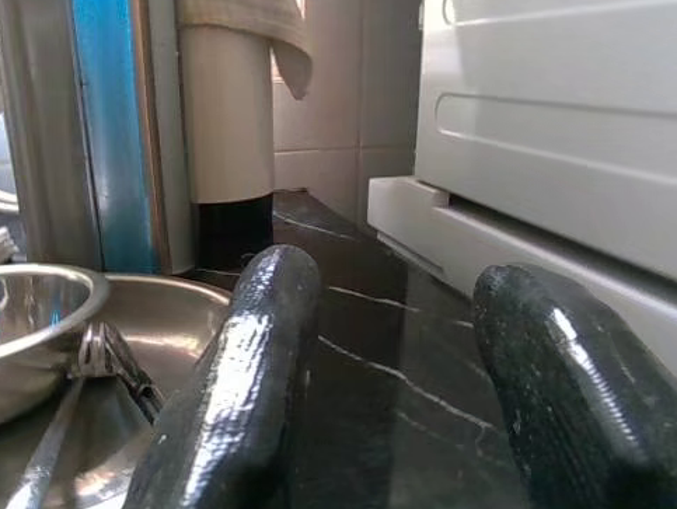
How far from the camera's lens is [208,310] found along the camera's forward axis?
0.946 feet

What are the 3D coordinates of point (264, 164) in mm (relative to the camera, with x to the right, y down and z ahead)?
(-69, -83, 519)

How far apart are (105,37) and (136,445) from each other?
0.762ft

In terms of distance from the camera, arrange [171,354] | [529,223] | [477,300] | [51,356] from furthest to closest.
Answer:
[529,223] > [171,354] > [51,356] > [477,300]

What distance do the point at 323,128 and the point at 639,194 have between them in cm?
42.3

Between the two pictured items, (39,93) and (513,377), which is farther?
(39,93)

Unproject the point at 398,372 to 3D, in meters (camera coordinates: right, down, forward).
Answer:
(0.030, 0.058, 0.282)

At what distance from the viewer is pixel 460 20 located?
446mm

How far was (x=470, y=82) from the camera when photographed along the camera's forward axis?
439 millimetres

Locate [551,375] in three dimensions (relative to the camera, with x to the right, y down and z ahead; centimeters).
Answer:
(2.6, 1.5, 7.1)

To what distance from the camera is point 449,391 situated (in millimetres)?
266

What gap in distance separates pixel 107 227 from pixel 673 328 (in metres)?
0.328

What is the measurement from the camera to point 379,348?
0.305 meters

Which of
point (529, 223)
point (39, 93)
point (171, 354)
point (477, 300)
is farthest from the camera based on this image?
point (529, 223)

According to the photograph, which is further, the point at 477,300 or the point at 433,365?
the point at 433,365

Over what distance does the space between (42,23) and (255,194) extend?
0.231m

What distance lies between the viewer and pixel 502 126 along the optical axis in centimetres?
40.8

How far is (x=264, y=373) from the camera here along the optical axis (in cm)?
6.3

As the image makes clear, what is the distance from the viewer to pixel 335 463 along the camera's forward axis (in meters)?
0.214

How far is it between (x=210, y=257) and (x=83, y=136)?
0.133 metres

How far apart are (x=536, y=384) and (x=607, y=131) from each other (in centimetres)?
29.4

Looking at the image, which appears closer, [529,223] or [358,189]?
[529,223]

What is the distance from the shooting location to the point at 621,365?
2.56 inches
